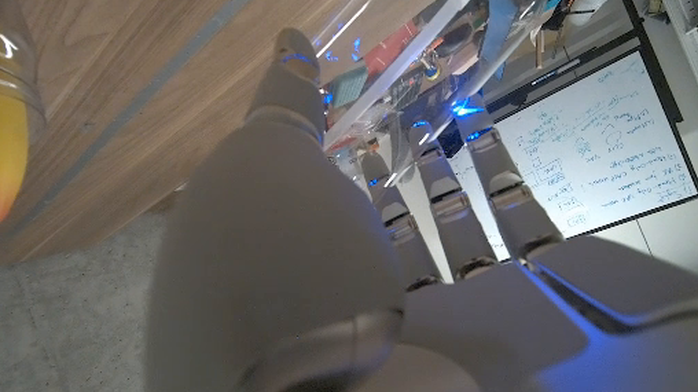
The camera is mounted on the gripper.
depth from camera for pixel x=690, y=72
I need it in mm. about 1553 mm
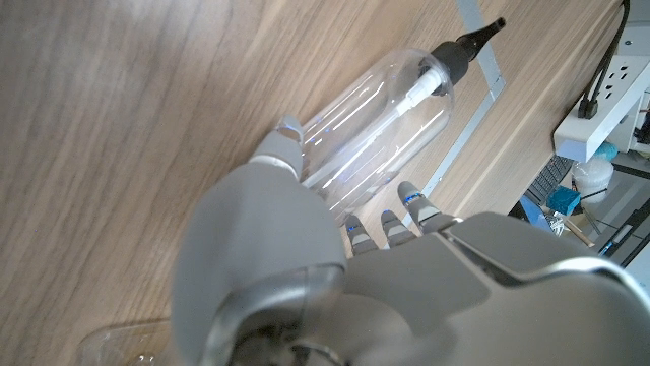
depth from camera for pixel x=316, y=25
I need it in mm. about 155 mm
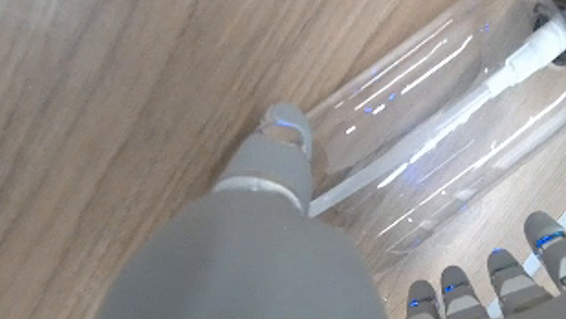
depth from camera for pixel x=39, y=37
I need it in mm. about 171 mm
